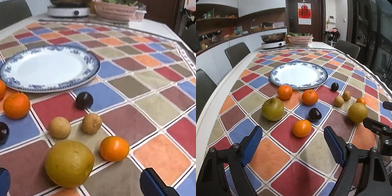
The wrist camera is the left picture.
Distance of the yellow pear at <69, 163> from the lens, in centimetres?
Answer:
14.3 centimetres
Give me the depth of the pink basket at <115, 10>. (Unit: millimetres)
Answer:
650 millimetres
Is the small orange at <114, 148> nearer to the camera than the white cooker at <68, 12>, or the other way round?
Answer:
the small orange
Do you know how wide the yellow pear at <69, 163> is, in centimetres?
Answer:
4.4 centimetres
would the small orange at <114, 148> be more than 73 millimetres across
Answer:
no
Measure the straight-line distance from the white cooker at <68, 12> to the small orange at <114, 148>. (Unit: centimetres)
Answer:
79.6 centimetres
